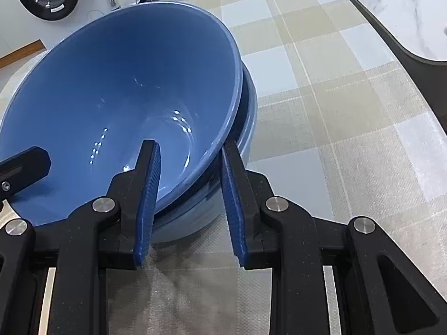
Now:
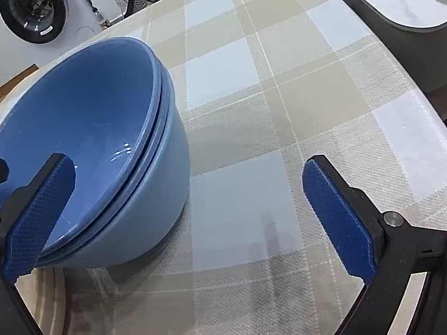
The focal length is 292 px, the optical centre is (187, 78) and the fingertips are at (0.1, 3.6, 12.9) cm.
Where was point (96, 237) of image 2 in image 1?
[178, 217]
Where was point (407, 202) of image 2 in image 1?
[419, 200]
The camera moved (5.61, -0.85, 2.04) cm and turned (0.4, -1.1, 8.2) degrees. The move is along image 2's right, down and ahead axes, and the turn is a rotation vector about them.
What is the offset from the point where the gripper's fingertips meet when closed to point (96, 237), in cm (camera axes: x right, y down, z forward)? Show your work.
Same point in image 1: (178, 217)
Lens distortion: too large to triangulate
Depth ≈ 12.3 cm
Right of the camera ≈ -4.5 cm
Down from the camera ≈ 7.8 cm
Offset = (right, down, depth) − fingertips = (-4.5, 7.8, 12.3) − (0.1, 3.6, 12.9) = (-4.6, 4.2, -0.6) cm
Between the fingers? no
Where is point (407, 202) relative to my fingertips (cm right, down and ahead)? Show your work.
Same point in image 1: (419, 200)
Lens distortion: too large to triangulate
Depth ≈ 13.5 cm
Right of the camera ≈ 14.2 cm
Down from the camera ≈ 8.0 cm
Offset = (right, down, depth) − fingertips = (14.2, 8.0, 13.5) − (0.1, 3.6, 12.9) = (14.1, 4.4, 0.6) cm
Between the fingers? no
